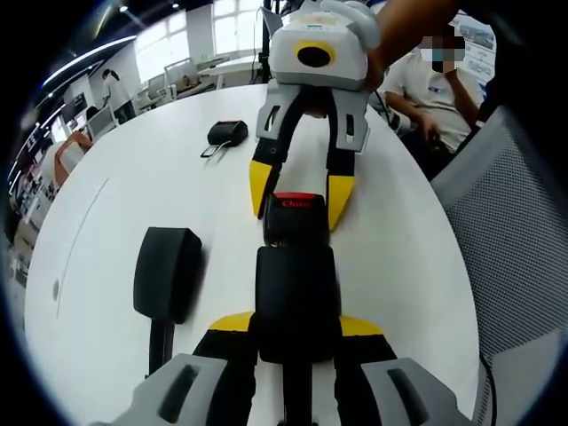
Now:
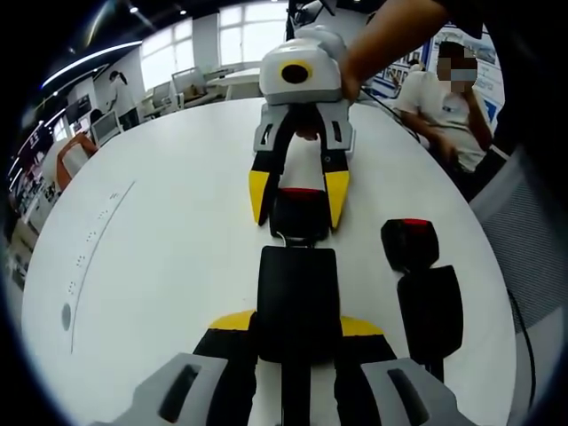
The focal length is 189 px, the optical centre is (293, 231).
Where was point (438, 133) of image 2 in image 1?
[424, 114]
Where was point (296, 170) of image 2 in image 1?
[219, 154]
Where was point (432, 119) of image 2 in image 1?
[418, 100]
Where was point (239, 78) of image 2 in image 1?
[231, 67]
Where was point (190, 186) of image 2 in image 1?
[140, 176]
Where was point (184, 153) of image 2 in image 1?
[146, 147]
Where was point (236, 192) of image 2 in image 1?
[166, 178]
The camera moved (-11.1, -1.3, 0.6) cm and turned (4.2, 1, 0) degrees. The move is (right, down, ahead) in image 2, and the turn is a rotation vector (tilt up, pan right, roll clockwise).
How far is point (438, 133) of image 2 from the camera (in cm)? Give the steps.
Match in image 1: (424, 114)
Lens distortion: too large to triangulate
Estimated depth ~ 56.1 cm
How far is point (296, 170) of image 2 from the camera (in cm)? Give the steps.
Match in image 1: (219, 154)
Lens distortion: too large to triangulate
Estimated depth ~ 23.2 cm
